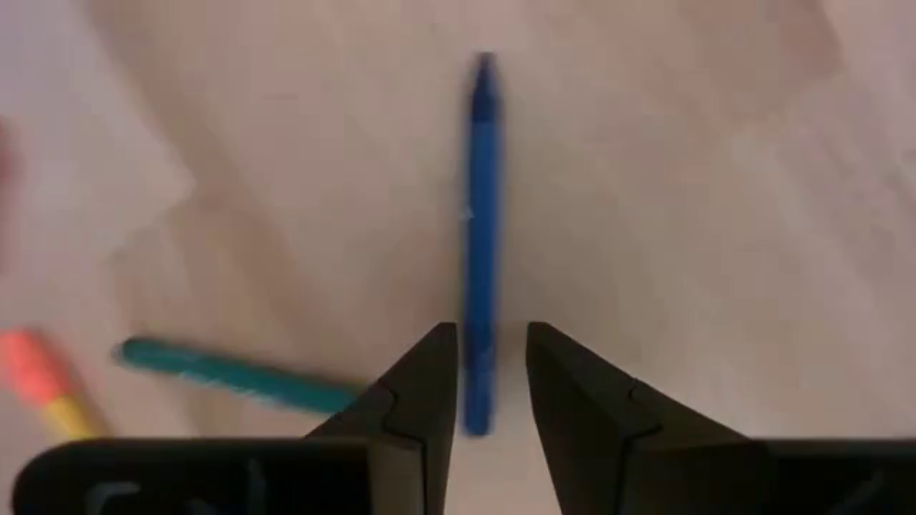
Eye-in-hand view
Give me the side offset to the blue pen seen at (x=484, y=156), measured from the fingertips. (in metres) Answer: Left: 0.004 m.
Can you see if the red eraser is left of the fingertips? Answer: Yes.
From the fingertips, how far forward (along the gripper axis) is the red eraser, in metres? Answer: 0.025 m.
How much more forward travel do the fingers need to be level with the blue pen, in metres? Answer: 0.008 m.
